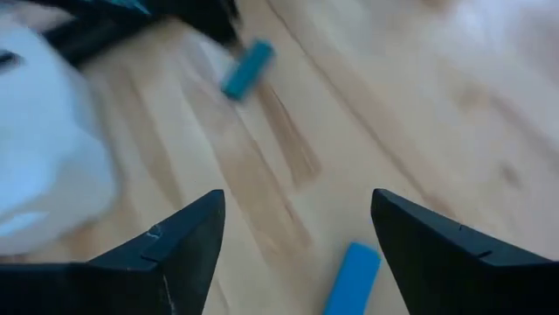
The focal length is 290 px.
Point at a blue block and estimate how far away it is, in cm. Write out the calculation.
Location: (346, 303)
Edge pixels: (337, 277), (370, 288)
Size in pixels = √((370 - 337)² + (288 - 277)²) = 35 px
Physical size ≈ 2.5 cm
Distance = focal length · physical size / size in pixels = 290 · 2.5 / 35 = 20.7 cm
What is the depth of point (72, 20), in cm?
35.7
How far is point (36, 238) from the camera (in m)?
0.271
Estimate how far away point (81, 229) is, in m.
0.277
